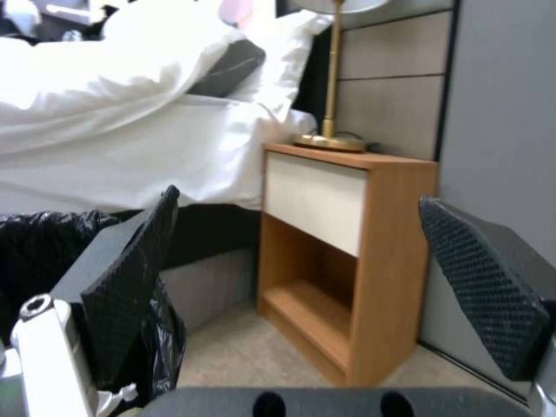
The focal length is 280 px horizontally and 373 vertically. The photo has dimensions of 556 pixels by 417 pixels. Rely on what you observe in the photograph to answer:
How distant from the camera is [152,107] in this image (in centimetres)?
57.9

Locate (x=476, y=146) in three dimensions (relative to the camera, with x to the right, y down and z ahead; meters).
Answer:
(0.488, -0.115, 0.684)

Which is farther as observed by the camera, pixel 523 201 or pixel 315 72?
pixel 315 72

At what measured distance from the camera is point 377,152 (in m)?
0.877

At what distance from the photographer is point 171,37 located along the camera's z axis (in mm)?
636

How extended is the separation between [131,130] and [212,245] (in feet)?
1.013

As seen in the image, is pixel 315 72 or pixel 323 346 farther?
pixel 315 72

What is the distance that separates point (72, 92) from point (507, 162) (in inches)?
35.21

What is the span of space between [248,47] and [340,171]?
413mm

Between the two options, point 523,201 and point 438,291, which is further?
point 438,291

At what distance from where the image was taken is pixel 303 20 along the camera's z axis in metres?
0.898

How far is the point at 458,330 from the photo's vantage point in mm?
734

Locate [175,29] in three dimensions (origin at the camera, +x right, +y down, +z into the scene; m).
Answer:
(-0.239, -0.315, 0.653)

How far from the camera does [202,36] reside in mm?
679

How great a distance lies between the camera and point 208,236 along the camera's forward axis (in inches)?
30.14

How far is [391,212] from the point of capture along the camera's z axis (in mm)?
612

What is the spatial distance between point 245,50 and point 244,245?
1.414 ft
